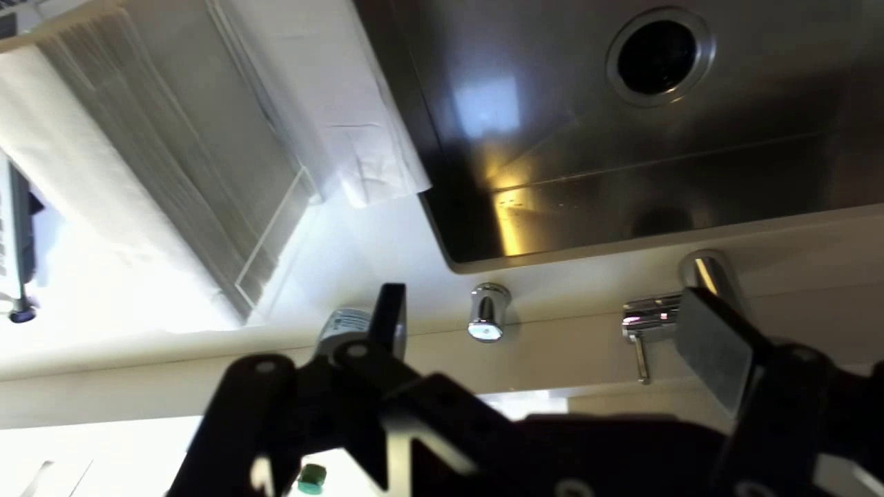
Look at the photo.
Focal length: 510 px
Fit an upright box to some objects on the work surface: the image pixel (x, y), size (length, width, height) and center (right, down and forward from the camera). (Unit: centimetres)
1. chrome faucet: [489, 300], [4.2, 3.5, 6.1], [5.6, 7.2, 60.4] cm

